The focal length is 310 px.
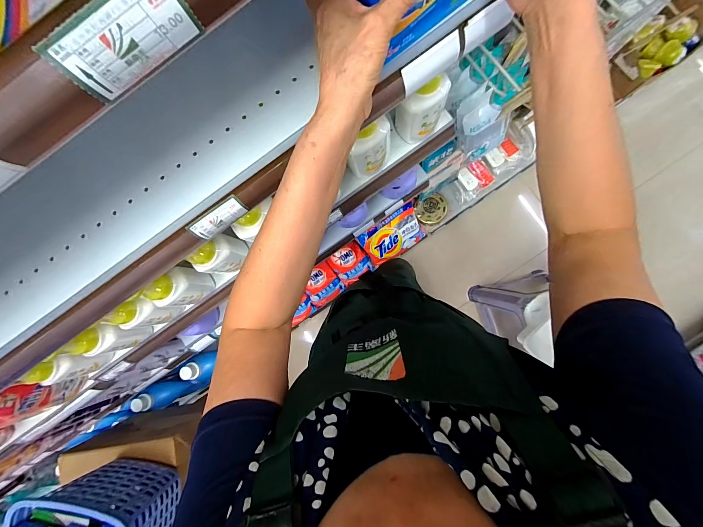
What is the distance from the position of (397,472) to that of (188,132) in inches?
14.40

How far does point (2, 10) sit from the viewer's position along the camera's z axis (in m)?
0.119

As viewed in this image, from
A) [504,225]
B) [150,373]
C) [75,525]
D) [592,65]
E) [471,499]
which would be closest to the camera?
[471,499]

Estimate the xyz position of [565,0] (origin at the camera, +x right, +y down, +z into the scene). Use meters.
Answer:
(0.164, -0.201, 0.238)

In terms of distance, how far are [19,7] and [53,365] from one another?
0.605m

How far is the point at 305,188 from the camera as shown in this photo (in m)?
0.275

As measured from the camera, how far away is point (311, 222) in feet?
0.973

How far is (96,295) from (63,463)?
940 mm

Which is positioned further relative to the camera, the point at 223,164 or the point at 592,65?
the point at 223,164

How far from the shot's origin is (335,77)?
0.775ft

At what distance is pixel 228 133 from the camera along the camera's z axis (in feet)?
1.108

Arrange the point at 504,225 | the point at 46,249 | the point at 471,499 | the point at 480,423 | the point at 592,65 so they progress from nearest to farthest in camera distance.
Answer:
1. the point at 471,499
2. the point at 480,423
3. the point at 592,65
4. the point at 46,249
5. the point at 504,225

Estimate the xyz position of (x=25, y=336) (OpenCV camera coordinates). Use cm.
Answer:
(-35.0, 7.8, 33.3)

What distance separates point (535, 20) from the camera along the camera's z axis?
0.853 ft

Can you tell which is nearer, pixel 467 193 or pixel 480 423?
pixel 480 423

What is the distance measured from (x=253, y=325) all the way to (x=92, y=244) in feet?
0.746

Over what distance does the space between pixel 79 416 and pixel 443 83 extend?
4.204ft

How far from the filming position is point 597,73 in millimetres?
259

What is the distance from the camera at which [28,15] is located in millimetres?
124

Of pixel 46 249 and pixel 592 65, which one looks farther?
pixel 46 249

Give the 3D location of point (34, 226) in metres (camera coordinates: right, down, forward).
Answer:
(-0.316, -0.036, 0.310)

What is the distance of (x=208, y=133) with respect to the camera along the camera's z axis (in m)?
0.332

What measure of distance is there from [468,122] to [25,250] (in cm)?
70.3
